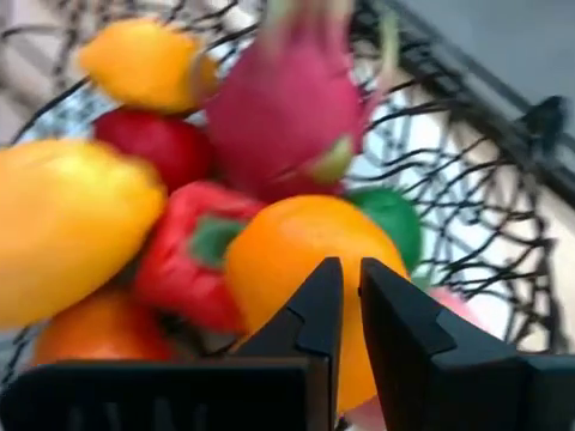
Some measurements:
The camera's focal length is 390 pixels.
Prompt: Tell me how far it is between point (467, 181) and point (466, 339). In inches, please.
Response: 11.5in.

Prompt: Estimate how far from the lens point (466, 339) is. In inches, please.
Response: 2.4in.

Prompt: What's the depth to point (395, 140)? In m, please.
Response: 0.321m.

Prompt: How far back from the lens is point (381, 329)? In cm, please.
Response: 8.3cm.

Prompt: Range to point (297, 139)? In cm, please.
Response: 16.3cm.

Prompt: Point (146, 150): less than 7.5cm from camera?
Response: Nope.

